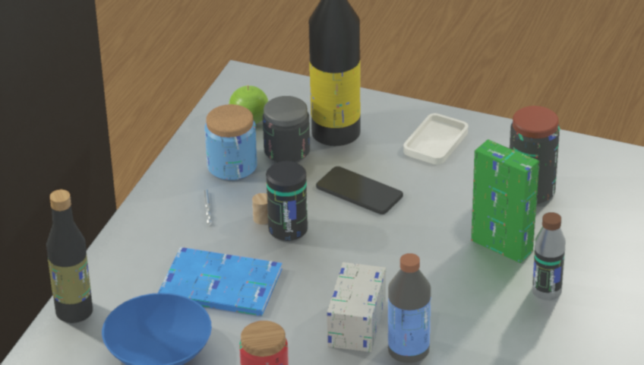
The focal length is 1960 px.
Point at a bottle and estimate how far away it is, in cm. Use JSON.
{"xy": [549, 258], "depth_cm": 306.2}
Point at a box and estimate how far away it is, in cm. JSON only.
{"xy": [504, 200], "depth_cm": 313.4}
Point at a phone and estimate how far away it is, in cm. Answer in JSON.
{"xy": [359, 190], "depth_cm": 333.3}
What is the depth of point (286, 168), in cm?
319.7
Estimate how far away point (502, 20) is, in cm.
492.9
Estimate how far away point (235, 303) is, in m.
3.103
